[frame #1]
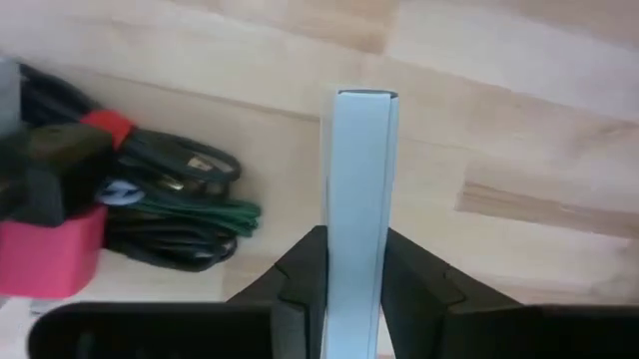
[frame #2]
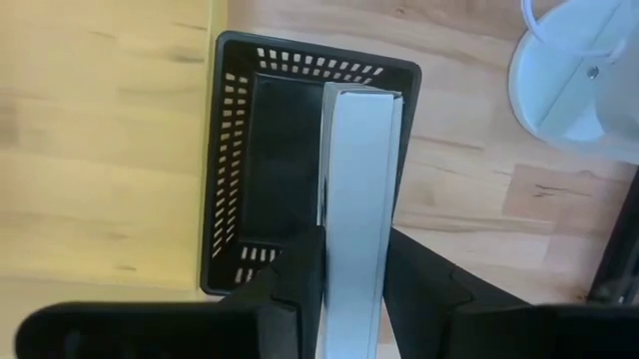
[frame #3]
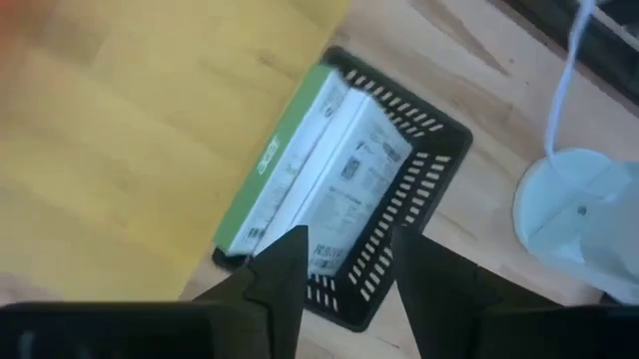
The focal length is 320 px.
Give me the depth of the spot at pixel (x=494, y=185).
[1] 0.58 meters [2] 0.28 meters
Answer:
[2] 0.28 meters
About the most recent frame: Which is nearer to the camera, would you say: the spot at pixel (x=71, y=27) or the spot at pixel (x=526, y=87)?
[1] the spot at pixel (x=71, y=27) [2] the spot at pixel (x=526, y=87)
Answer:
[1] the spot at pixel (x=71, y=27)
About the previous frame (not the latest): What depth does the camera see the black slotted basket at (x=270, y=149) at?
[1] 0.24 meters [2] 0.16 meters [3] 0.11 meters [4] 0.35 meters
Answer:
[1] 0.24 meters
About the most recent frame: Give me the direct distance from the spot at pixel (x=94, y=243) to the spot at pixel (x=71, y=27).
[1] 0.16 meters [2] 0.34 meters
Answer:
[1] 0.16 meters
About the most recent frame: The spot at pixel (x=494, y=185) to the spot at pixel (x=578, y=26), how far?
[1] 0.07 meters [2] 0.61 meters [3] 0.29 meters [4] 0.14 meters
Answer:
[4] 0.14 meters
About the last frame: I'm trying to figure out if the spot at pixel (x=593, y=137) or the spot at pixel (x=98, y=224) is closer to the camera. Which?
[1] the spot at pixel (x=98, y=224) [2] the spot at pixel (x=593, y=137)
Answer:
[1] the spot at pixel (x=98, y=224)
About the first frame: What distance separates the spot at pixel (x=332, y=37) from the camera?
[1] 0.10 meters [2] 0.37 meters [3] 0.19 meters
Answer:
[3] 0.19 meters
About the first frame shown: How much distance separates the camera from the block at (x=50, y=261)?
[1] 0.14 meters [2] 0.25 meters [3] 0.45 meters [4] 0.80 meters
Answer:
[1] 0.14 meters
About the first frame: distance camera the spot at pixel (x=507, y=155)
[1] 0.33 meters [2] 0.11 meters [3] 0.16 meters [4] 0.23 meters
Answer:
[4] 0.23 meters
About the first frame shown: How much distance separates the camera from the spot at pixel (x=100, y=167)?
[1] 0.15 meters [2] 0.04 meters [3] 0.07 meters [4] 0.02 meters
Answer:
[1] 0.15 meters
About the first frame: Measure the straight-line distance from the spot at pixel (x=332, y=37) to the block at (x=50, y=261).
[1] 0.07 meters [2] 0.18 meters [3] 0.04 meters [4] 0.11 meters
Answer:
[2] 0.18 meters
